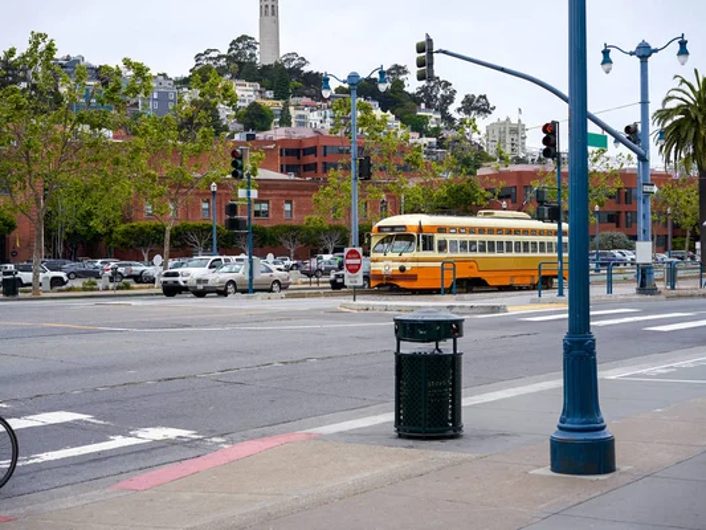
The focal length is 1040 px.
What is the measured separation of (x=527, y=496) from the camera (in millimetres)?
7456

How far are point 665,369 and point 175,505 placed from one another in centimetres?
1096

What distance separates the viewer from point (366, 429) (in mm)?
11328

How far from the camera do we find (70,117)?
158 ft

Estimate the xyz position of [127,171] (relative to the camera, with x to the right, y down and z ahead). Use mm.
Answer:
(-11267, -4672, 51885)

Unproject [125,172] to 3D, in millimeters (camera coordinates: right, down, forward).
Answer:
(-11208, -4528, 51010)

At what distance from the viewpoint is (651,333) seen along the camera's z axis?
2308 cm

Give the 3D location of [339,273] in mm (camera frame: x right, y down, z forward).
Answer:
(-598, 389, 46811)

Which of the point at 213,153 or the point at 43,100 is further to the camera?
the point at 213,153

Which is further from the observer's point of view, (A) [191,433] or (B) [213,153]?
(B) [213,153]

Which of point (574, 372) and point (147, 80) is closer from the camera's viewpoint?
point (574, 372)

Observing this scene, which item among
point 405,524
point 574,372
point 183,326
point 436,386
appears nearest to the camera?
point 405,524

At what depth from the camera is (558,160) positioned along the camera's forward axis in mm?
33200

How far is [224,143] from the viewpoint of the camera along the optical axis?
62173mm

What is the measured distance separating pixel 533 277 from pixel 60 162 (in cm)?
2238

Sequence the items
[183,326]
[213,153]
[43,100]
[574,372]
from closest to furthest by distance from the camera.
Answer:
[574,372]
[183,326]
[43,100]
[213,153]

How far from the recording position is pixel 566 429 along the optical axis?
26.7 feet

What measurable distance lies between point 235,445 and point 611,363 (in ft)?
30.0

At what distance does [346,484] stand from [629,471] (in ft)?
7.40

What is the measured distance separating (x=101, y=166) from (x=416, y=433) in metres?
42.2

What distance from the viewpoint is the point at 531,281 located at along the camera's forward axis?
47.0 metres

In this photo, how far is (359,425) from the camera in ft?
38.2

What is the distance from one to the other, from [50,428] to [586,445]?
6.31 m
